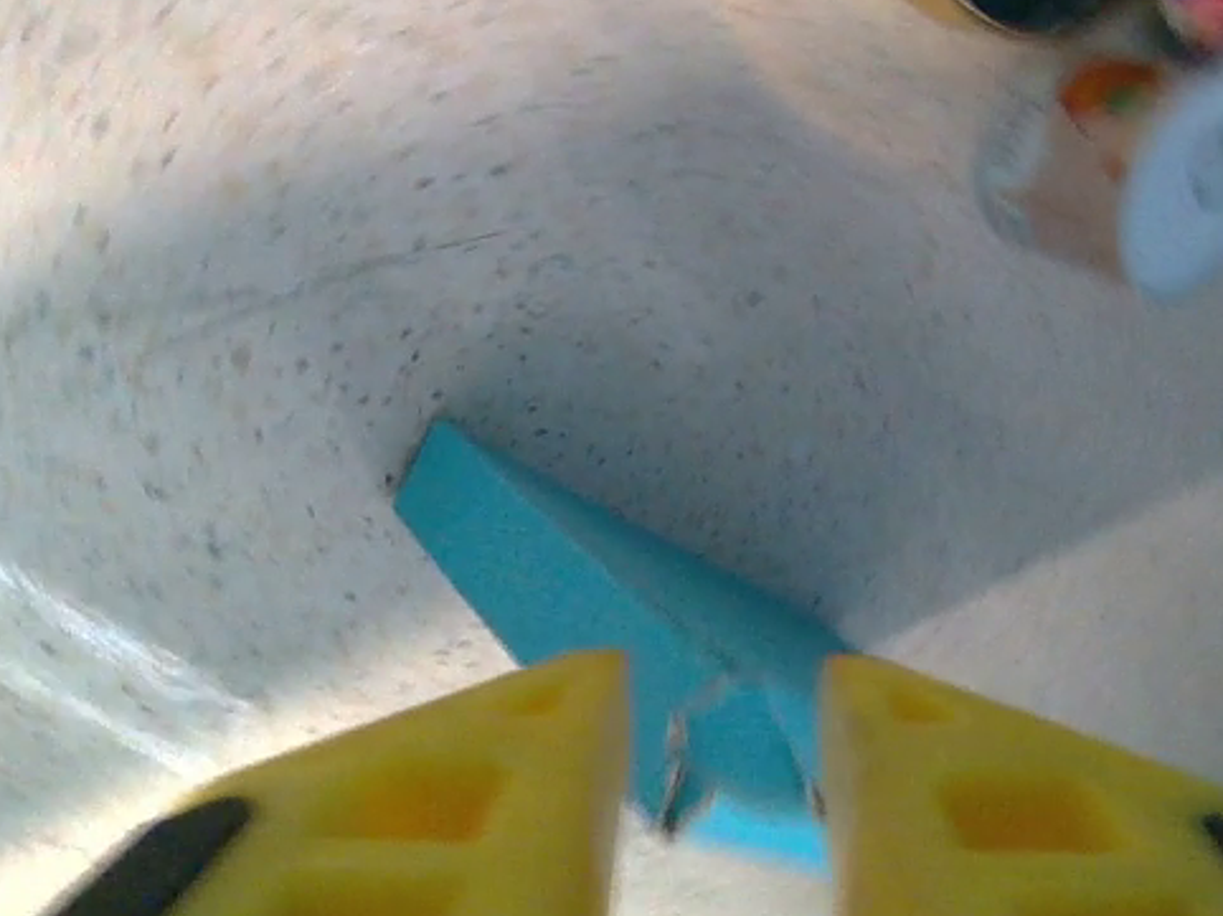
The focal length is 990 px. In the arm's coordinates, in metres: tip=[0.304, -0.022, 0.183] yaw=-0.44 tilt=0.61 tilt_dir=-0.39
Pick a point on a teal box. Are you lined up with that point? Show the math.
Teal box: pixel (562, 574)
Where the gripper would land if it went straight down: (288, 221)
Gap right in the picture ≈ 0.030 m
Gap up in the picture ≈ -0.069 m
Picture right, in the arm's axes = (cos(yaw), sin(yaw)) = (cos(-0.44), sin(-0.44)) = (0.905, -0.426)
Picture up, in the arm's axes = (-sin(yaw), cos(yaw)) = (0.426, 0.905)
Move = gap right × picture right + gap up × picture up = 0.030 × (0.905, -0.426) + (-0.069) × (0.426, 0.905) = (-0.002, -0.075) m
Target = tip + move = (0.304, -0.022) + (-0.002, -0.075) = (0.302, -0.097) m
Distance to move = √((-0.002)² + (-0.075)²) = 0.075 m
Lined up (within 0.02 m)? 0.075 ≥ 0.02, so no
